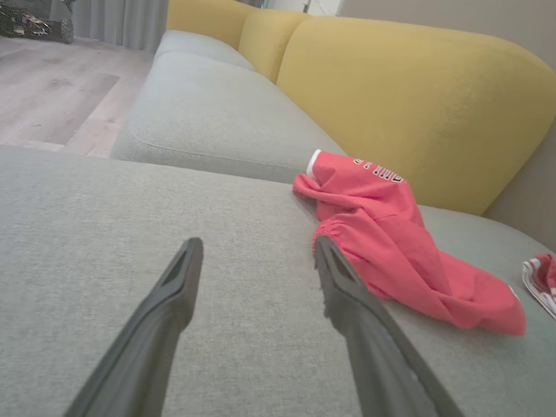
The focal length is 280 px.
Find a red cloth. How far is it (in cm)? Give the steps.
Location: (368, 215)
Edge pixels: (308, 166), (496, 331)
Size in pixels = √((496 - 308)² + (331 - 166)²) = 250 px
Real size ≈ 24.8 cm
Depth = focal length × real size / size in pixels = 280 × 24.8 / 250 = 27.8 cm
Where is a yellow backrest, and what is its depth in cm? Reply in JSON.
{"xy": [432, 99], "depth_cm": 57.4}
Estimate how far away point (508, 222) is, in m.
0.691
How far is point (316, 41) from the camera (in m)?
1.089
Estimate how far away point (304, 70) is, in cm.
116.7
